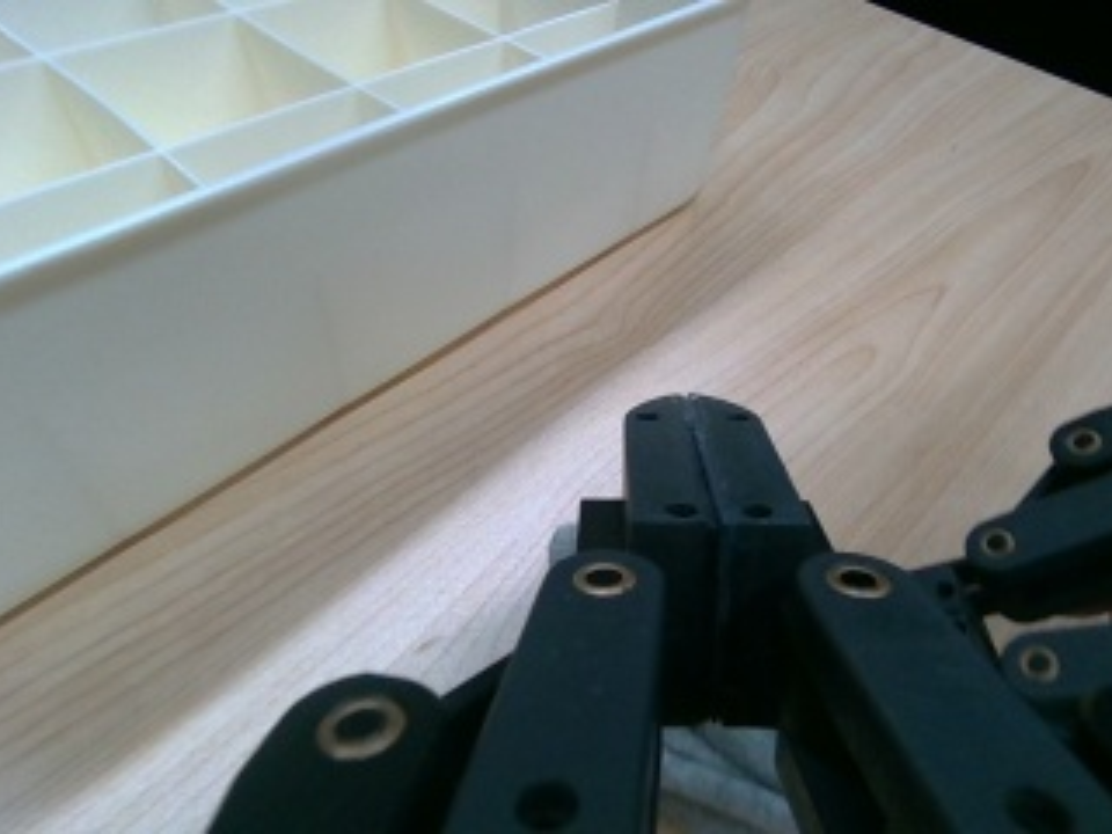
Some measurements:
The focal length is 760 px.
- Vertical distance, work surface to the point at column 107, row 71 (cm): 4.3
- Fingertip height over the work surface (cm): 6.7
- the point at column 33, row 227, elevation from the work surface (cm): 4.2
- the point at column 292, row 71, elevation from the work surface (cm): 4.3
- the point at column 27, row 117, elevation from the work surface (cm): 3.6
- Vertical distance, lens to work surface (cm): 15.5
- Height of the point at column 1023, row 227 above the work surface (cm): 0.0
